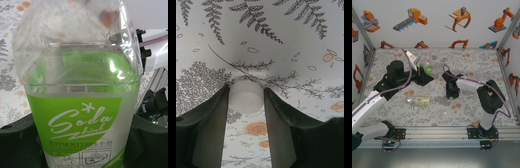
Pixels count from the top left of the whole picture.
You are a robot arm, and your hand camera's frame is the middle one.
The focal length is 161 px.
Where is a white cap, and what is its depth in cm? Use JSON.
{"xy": [246, 96], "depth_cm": 13.7}
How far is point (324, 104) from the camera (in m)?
0.160
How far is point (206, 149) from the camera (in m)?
0.071
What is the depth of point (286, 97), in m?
0.154
